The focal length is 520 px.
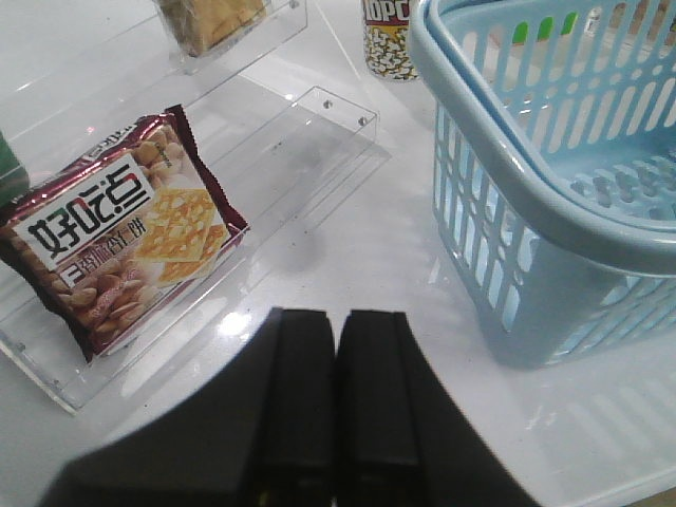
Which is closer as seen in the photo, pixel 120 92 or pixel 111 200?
pixel 111 200

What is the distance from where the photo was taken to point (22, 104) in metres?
0.568

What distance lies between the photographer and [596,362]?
0.359 meters

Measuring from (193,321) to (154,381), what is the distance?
0.050 metres

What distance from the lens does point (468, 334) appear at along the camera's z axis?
1.236ft

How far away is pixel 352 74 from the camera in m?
0.584

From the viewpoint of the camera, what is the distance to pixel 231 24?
416mm

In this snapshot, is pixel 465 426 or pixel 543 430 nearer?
pixel 465 426

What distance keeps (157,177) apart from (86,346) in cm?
12.2

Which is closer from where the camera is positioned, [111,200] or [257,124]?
[111,200]

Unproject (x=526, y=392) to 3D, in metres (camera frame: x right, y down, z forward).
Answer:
(0.125, 0.108, 0.347)

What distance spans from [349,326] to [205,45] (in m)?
0.355

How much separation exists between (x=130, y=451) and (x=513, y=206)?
197 millimetres

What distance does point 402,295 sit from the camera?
0.399 meters

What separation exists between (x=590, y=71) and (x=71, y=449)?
454mm

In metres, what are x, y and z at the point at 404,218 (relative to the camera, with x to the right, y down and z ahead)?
(0.056, -0.010, 0.448)

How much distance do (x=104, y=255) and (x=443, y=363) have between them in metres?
0.237

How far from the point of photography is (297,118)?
0.538m

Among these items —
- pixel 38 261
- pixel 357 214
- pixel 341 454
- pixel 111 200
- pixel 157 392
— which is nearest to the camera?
pixel 341 454

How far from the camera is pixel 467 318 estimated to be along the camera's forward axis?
385 millimetres

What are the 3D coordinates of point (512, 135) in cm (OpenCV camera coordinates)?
(8.0, -4.3, 23.9)

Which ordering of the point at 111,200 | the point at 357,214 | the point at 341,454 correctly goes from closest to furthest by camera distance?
the point at 341,454, the point at 111,200, the point at 357,214

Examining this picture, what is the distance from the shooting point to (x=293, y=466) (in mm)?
70
